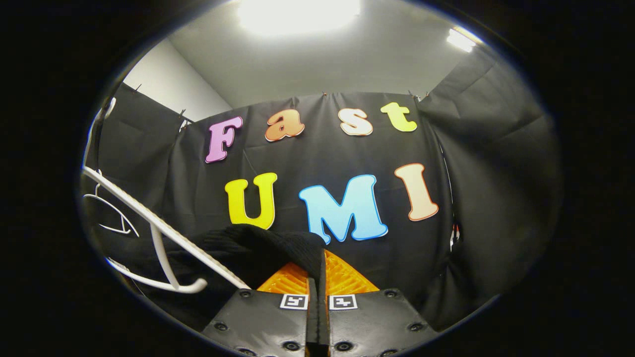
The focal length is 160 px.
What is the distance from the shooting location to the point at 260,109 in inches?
35.51

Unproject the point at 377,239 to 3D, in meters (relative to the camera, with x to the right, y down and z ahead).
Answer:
(0.241, 0.268, 0.584)

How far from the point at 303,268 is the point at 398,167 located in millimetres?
718

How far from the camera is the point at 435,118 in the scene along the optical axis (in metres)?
0.706

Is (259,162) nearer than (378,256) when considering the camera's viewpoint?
No

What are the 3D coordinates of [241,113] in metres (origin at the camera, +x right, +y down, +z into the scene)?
(-0.526, -0.532, 0.891)

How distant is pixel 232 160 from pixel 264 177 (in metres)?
0.239

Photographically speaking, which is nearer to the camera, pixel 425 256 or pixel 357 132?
pixel 425 256

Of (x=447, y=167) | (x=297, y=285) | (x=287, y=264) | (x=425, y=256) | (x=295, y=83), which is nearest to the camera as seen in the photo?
(x=297, y=285)

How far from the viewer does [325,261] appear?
11.3 cm

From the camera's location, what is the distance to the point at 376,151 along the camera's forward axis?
0.722 m

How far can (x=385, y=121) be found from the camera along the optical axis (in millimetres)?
792

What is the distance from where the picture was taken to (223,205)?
67.4cm

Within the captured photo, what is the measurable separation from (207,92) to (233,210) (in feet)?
7.414

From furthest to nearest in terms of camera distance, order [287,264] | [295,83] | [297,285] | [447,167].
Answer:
[295,83], [447,167], [287,264], [297,285]

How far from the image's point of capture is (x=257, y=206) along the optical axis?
26.63 inches

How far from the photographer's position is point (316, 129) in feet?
2.635

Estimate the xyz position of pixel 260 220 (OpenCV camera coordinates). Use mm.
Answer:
(-260, 192, 652)

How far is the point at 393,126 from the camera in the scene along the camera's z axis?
77.2 cm

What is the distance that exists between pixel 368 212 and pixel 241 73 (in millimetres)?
2353

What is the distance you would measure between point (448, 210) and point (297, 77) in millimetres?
2341

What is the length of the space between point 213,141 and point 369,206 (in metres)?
0.991
